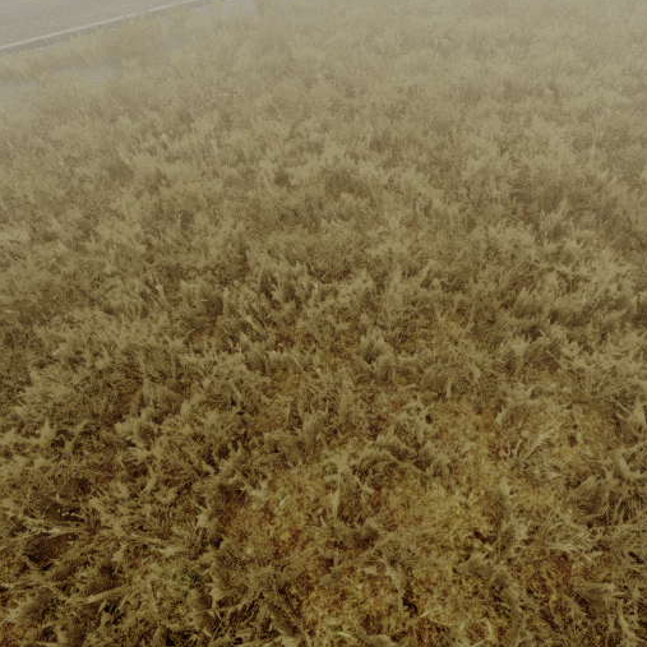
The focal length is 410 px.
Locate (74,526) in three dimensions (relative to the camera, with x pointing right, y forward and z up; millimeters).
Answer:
(-1606, 2870, -1302)

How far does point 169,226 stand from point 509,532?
12.7ft

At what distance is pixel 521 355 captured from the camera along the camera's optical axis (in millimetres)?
3100

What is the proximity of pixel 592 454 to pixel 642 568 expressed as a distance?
0.66m

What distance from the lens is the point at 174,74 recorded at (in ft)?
24.3

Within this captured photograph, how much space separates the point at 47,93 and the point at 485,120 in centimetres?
676

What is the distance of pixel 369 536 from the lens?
2.75m

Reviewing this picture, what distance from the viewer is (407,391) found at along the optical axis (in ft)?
10.8

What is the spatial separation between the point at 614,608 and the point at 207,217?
13.3ft

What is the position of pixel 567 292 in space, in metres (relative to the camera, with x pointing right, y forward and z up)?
(2.16, 3.49, 0.28)

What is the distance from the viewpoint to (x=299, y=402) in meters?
3.06

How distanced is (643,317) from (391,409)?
2366 millimetres

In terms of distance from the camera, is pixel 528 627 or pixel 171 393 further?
pixel 171 393

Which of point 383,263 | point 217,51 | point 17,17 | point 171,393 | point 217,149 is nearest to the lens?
point 171,393

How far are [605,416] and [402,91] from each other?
16.6 ft

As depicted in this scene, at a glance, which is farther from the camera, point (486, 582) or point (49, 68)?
point (49, 68)

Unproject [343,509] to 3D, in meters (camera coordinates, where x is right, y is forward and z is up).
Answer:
(0.15, 2.86, -1.24)

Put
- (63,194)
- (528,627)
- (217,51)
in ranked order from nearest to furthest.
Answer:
(528,627) → (63,194) → (217,51)

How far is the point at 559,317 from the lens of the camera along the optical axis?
3298 millimetres

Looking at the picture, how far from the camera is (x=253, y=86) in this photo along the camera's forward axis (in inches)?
238

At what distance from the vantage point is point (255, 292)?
3.87 meters

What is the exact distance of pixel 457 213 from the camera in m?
4.16
